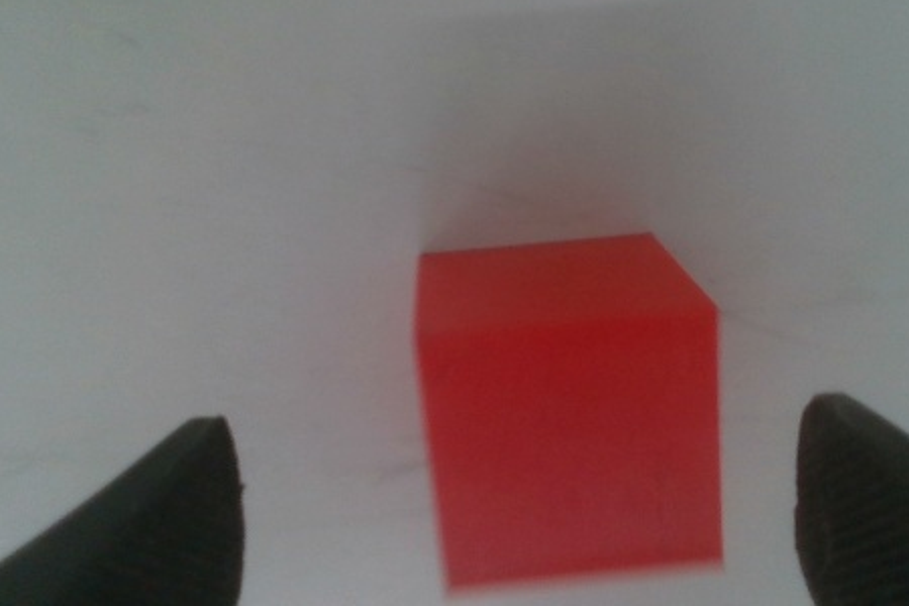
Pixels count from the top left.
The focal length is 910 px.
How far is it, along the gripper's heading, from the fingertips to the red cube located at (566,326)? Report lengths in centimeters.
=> 2.9 cm
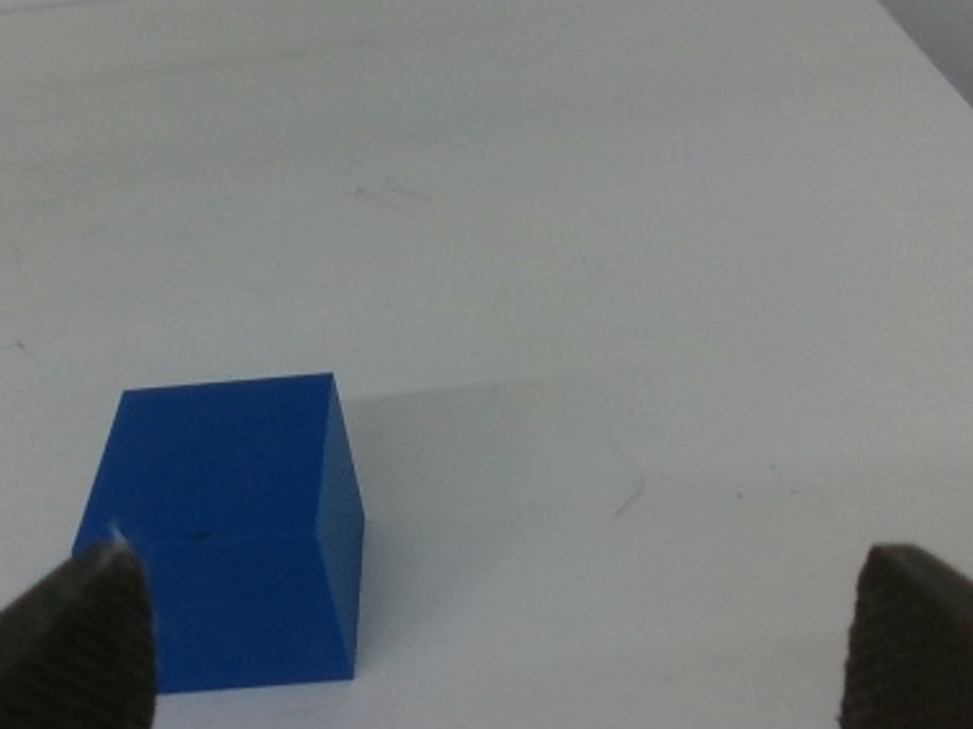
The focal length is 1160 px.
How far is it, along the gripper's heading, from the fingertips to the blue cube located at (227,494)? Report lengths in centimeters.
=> 12.1 cm
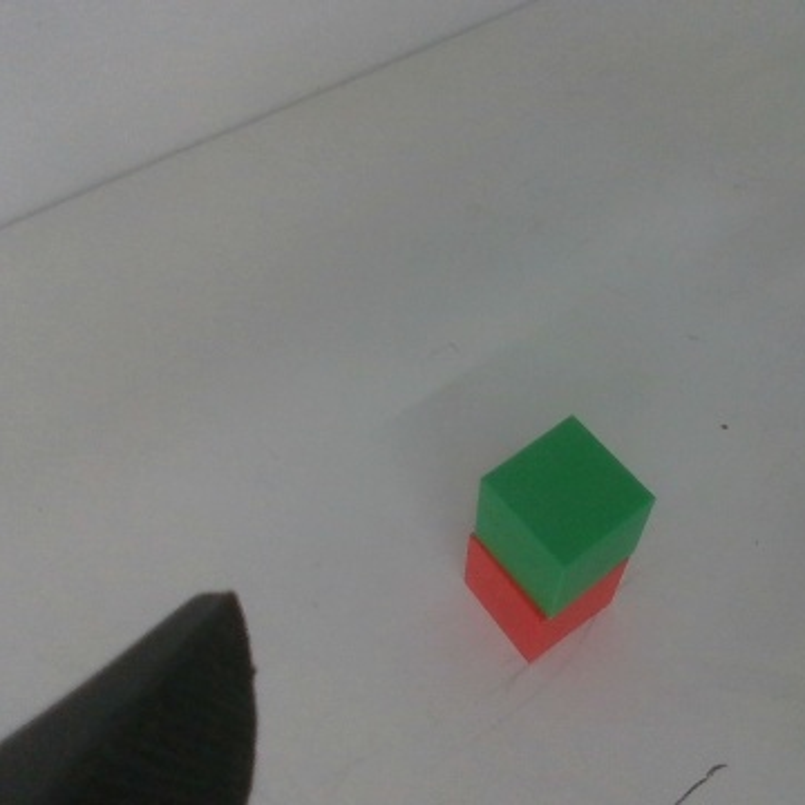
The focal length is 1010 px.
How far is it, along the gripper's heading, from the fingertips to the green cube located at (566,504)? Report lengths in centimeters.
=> 25.2 cm
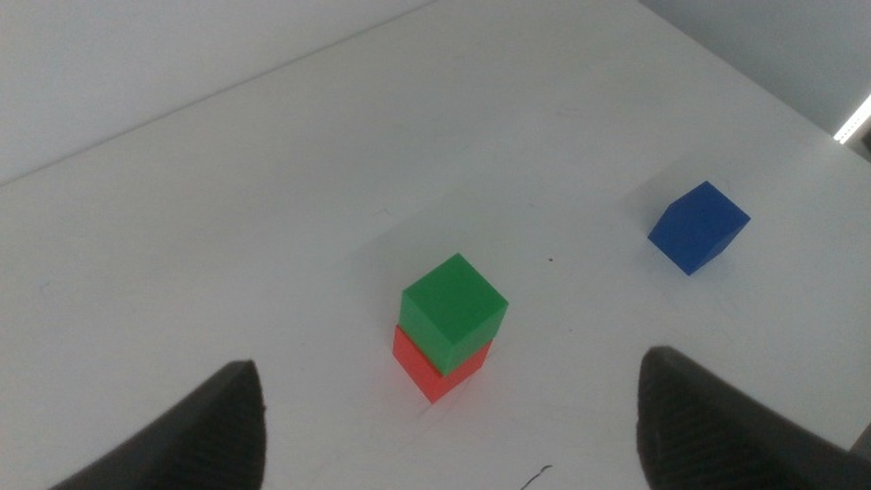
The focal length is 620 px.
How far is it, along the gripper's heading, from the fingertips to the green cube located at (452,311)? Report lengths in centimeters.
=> 25.0 cm
